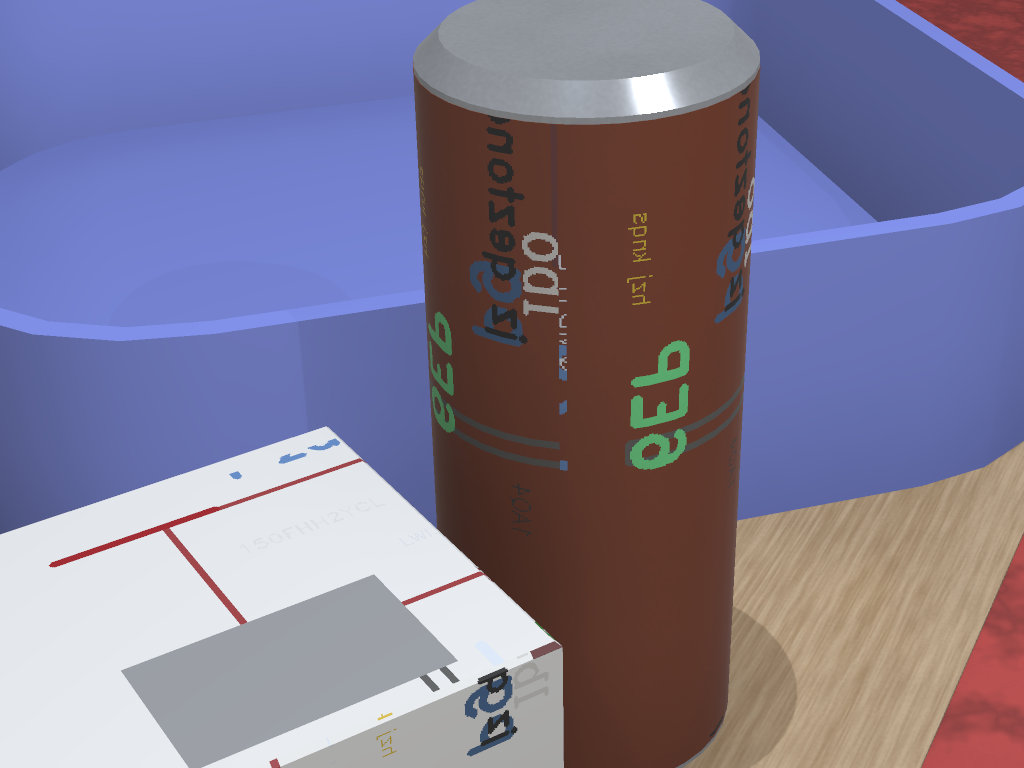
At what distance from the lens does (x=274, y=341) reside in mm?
335

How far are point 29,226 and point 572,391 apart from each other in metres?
0.300

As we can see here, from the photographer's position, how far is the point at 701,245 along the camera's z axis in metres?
0.262

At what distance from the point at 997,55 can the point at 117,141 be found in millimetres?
317

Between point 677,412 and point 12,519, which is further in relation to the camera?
point 12,519

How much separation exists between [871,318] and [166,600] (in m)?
0.183

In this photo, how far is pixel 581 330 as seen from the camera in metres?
0.263

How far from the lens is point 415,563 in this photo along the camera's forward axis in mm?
251

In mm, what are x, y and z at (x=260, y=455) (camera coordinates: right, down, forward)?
(-40, 11, 277)

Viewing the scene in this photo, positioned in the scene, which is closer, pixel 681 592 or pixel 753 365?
pixel 681 592

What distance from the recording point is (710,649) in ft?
1.006

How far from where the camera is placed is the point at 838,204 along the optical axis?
0.524 metres

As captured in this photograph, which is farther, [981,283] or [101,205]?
[101,205]

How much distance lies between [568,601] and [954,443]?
0.142 meters

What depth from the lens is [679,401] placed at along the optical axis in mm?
274

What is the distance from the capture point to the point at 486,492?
0.935 feet

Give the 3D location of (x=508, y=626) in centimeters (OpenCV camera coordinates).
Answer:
(0.0, 3.3, 23.8)
